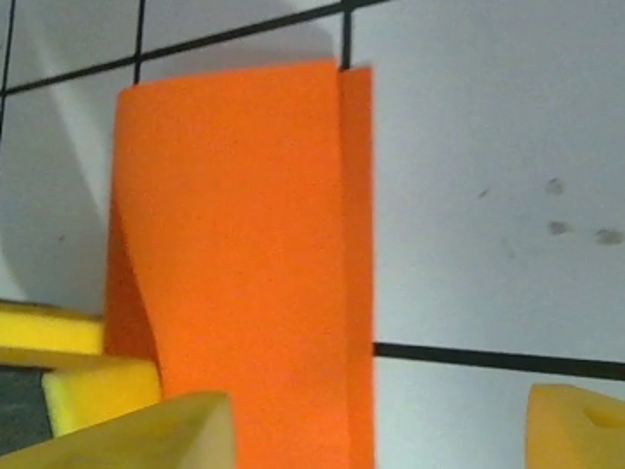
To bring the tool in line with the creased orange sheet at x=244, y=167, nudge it left.
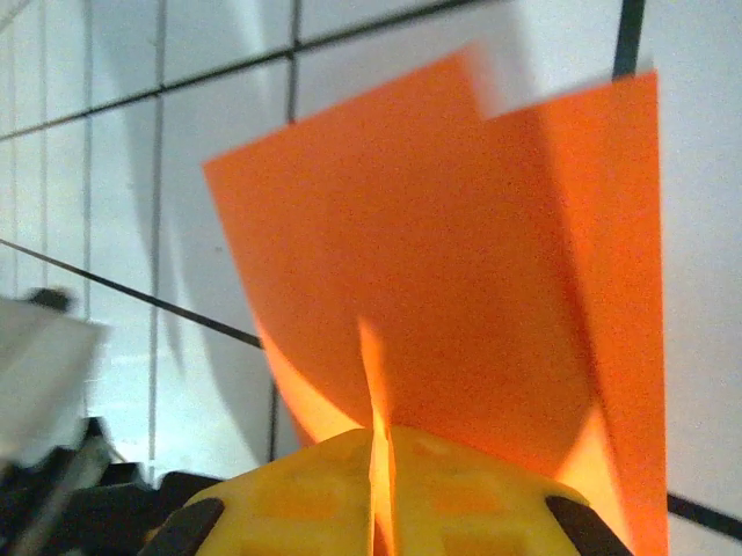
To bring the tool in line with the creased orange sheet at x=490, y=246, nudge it right.
